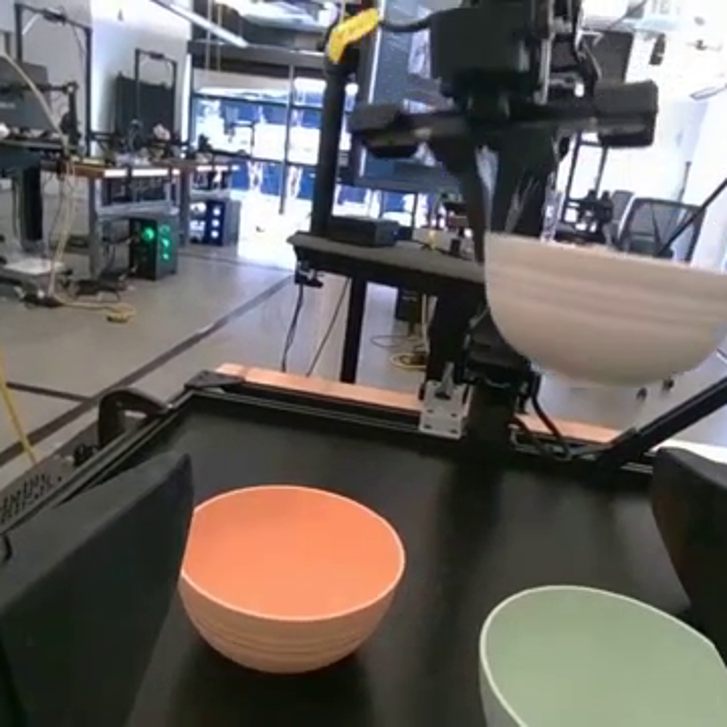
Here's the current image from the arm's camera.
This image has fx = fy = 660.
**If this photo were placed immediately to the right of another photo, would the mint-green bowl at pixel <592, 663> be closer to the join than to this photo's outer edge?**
no

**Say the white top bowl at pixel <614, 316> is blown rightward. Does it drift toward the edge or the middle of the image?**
the edge

